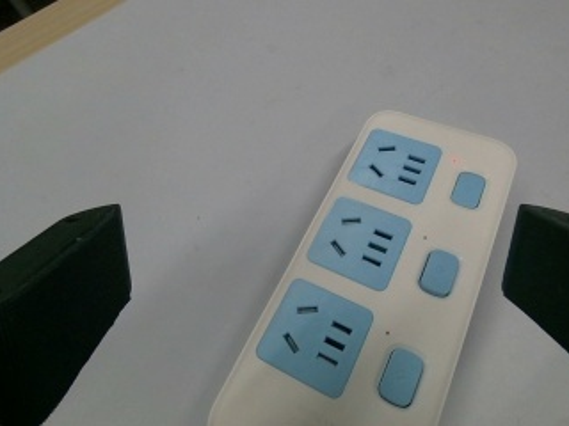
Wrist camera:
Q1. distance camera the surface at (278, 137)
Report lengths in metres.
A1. I'd say 0.227 metres.

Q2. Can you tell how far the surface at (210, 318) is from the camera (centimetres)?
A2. Maybe 17.9 centimetres.

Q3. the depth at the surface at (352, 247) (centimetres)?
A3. That's 15.7 centimetres.

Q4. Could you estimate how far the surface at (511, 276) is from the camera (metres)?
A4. Maybe 0.091 metres.

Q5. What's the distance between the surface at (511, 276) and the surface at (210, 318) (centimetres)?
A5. I'd say 12.9 centimetres.

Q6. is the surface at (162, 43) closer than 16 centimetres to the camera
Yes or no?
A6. no

